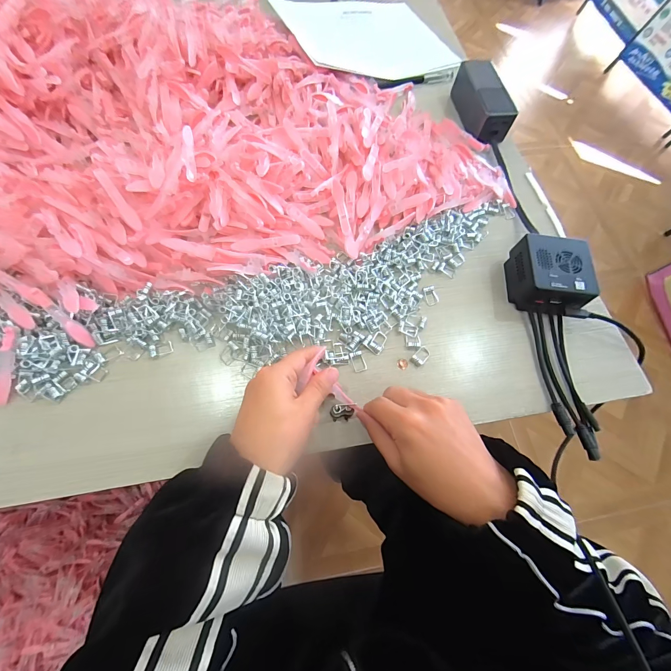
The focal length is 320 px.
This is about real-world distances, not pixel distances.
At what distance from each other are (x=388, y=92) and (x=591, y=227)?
129.2 cm

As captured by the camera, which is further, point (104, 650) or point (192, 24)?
point (192, 24)

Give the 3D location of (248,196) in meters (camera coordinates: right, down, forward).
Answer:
(-0.101, -0.162, 0.366)

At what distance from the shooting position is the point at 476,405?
0.34 m

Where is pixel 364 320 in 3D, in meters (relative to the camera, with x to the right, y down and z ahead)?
(0.033, -0.017, 0.357)

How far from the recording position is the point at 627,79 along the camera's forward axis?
69.84 inches

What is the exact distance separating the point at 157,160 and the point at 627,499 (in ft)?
4.81

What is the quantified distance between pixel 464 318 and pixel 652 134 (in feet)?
7.67

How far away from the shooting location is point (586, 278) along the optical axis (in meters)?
0.34

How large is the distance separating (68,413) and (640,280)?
1778 millimetres

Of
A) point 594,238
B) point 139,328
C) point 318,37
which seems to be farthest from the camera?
point 594,238

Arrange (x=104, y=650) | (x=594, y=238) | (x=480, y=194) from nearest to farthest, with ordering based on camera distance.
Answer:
(x=104, y=650) < (x=480, y=194) < (x=594, y=238)

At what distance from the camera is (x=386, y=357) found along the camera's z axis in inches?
13.75

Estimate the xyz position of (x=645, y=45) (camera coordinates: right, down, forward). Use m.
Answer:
(1.650, -1.542, 1.675)

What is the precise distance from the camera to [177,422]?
32.3 centimetres

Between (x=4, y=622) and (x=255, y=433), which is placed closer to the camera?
(x=255, y=433)

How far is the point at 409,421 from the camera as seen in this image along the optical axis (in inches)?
9.51

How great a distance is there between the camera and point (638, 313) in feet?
4.05

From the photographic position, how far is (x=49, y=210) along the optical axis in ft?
1.09

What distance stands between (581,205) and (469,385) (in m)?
1.55

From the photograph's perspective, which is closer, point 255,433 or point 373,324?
point 255,433

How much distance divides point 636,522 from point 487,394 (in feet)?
3.65

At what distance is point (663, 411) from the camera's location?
108.0 cm
